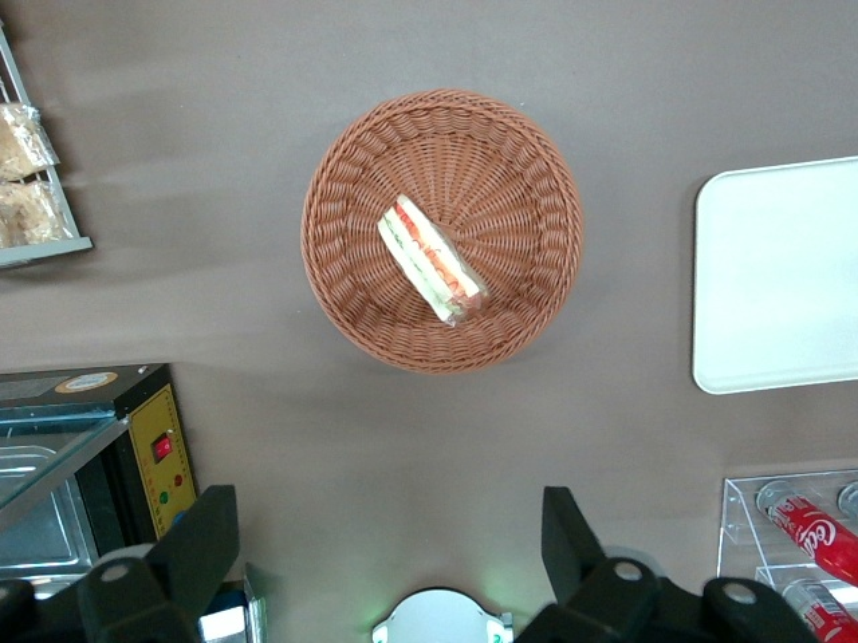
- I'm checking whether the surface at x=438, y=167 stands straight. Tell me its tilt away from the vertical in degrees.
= 86
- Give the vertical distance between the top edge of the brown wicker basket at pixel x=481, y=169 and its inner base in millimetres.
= 42
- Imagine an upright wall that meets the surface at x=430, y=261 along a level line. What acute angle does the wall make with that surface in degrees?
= 57
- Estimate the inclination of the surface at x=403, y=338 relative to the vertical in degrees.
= 37
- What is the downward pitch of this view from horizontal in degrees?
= 75
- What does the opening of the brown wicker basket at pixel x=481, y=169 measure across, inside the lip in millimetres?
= 274
